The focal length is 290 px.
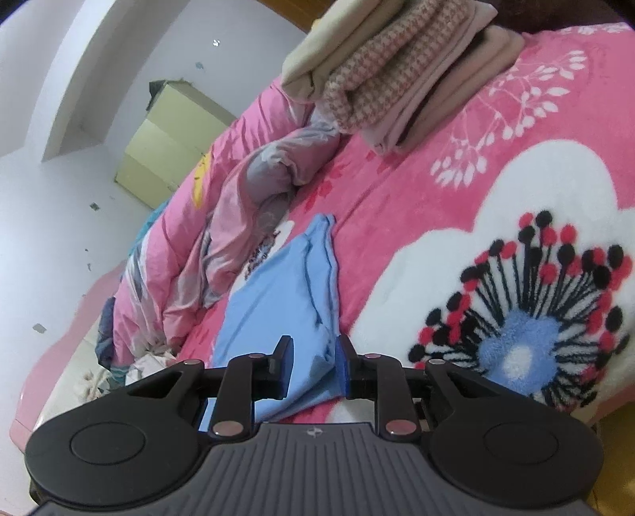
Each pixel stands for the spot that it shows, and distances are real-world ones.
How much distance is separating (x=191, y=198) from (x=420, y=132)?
24.74 inches

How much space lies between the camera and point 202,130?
2.16 m

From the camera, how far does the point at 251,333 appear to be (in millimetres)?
354

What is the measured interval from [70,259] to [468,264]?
229.6 cm

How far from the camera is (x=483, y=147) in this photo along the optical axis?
8.18 inches

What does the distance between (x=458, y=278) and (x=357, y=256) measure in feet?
0.43

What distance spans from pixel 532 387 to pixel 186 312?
85.9 cm

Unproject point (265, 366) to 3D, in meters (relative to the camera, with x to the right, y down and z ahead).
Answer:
(-0.018, 0.035, 0.105)

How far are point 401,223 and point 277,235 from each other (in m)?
0.43

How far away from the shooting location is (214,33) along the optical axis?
1988 millimetres

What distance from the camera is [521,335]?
0.12 meters

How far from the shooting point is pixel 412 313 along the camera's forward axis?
17.7 centimetres

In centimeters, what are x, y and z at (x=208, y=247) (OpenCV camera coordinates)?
(-28.5, -6.6, 76.3)

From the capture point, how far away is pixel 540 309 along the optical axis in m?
0.11

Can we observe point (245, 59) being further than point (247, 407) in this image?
Yes

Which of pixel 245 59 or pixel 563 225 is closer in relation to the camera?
pixel 563 225

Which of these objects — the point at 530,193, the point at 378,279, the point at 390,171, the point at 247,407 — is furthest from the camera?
the point at 390,171

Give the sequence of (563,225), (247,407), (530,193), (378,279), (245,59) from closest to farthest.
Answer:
1. (247,407)
2. (563,225)
3. (530,193)
4. (378,279)
5. (245,59)

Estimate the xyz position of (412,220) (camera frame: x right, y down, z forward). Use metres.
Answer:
(0.083, -0.044, 0.240)

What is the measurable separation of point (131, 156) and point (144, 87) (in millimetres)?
826

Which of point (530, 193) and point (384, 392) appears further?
point (530, 193)

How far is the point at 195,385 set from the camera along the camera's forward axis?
0.268 feet

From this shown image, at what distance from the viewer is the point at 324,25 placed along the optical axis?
255 millimetres
